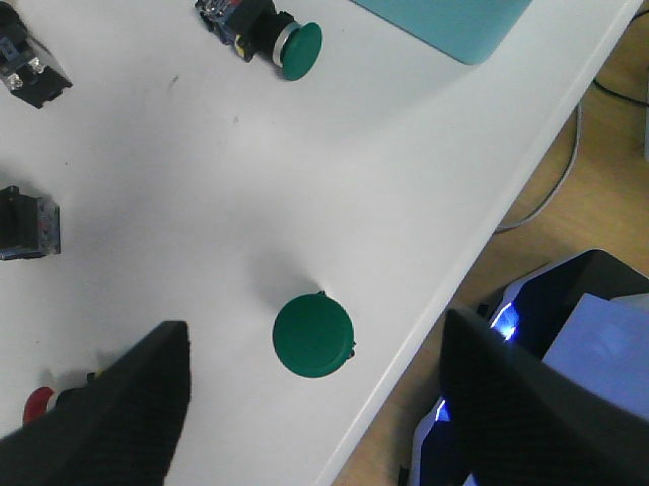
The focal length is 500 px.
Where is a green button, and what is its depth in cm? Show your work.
Location: (313, 334)
Edges: (294, 298), (332, 373)
Span in the image = √((332 - 294)² + (373 - 298)²) = 84 px
Real span ≈ 3.8 cm
Depth = focal length × real span / span in the image = 500 × 3.8 / 84 = 22.6 cm
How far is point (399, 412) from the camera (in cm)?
103.0
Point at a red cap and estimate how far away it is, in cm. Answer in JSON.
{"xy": [37, 402], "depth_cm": 28.0}
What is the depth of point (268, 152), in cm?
32.8
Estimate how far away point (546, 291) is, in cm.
90.4
